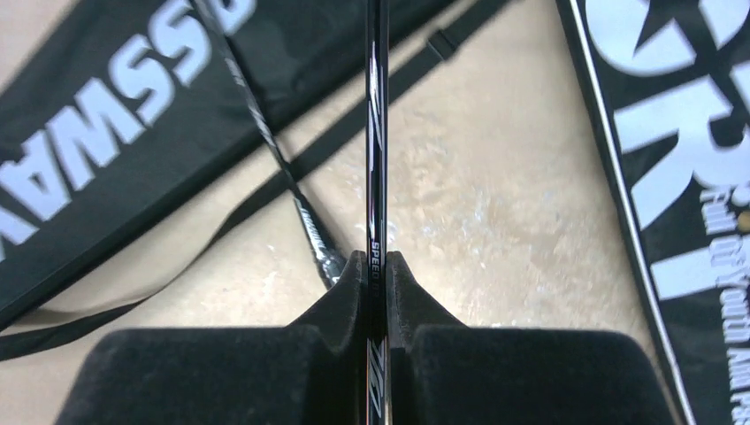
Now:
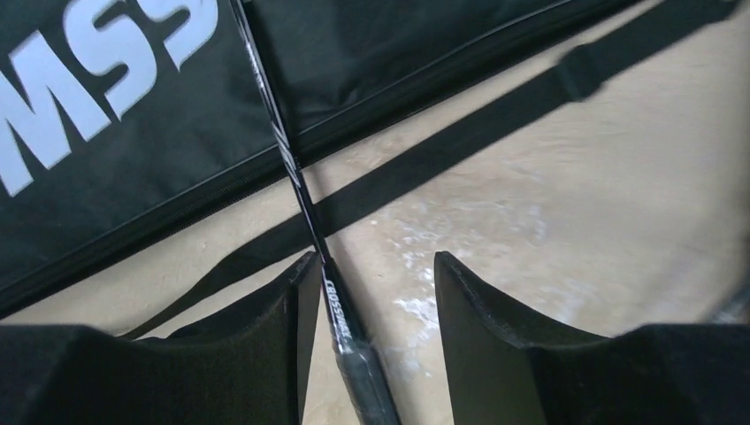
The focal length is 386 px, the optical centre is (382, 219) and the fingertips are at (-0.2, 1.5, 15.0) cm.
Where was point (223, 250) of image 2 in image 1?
[227, 209]
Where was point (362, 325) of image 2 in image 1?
[331, 241]
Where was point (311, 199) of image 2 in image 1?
[285, 160]
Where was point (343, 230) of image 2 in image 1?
[309, 177]
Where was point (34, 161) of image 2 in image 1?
[93, 163]
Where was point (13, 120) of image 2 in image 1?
[77, 138]
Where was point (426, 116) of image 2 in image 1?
[348, 88]
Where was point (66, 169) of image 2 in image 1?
[116, 165]
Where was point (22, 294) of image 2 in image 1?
[88, 260]
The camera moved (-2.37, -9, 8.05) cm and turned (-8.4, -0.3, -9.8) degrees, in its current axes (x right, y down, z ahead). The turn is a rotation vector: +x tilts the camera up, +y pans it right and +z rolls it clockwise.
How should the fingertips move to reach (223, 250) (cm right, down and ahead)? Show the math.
Match in image 1: (227, 209)
Lens distortion: small
Corrected for the turn = (227, 209) rotated by (8.4, 0.3, 9.8) degrees = (235, 125)
Disparity in y = 125 - 250 = -125 px
Pixels from centre = 125 - 219 = -94 px
Depth = (focal length * move down - pixels from centre * move ahead) / disparity = (386 * (-9) - (-94) * 8.05) / (-125) = (-3474 - (-756.7)) / (-125) = -2717.3 / (-125) = 21.7 cm
Right of the camera = (x - centre x) * depth / focal length = (223 - 382) * 21.7 / 386 = -8.9 cm
Down from the camera = (y - centre y) * depth / focal length = (250 - 219) * 21.7 / 386 = 1.7 cm
From the fingertips = (right, down, depth) - fingertips = (-8.9, 1.7, 21.7) - (-0.2, 1.5, 15.0) = (-8.7, 0.2, 6.7) cm
Between the fingers? no
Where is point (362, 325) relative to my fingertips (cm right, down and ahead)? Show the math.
Match in image 1: (331, 241)
Lens distortion: small
Corrected for the turn = (331, 241) rotated by (8.4, 0.3, 9.8) degrees = (335, 176)
Disparity in y = 176 - 325 = -149 px
Pixels from centre = 176 - 219 = -43 px
Depth = (focal length * move down - pixels from centre * move ahead) / disparity = (386 * (-9) - (-43) * 8.05) / (-149) = (-3474 - (-346.15)) / (-149) = -3127.85 / (-149) = 21.0 cm
Right of the camera = (x - centre x) * depth / focal length = (362 - 382) * 21.0 / 386 = -1.1 cm
Down from the camera = (y - centre y) * depth / focal length = (325 - 219) * 21.0 / 386 = 5.8 cm
From the fingertips = (right, down, depth) - fingertips = (-1.1, 5.8, 21.0) - (-0.2, 1.5, 15.0) = (-0.9, 4.3, 6.0) cm
Between the fingers? no
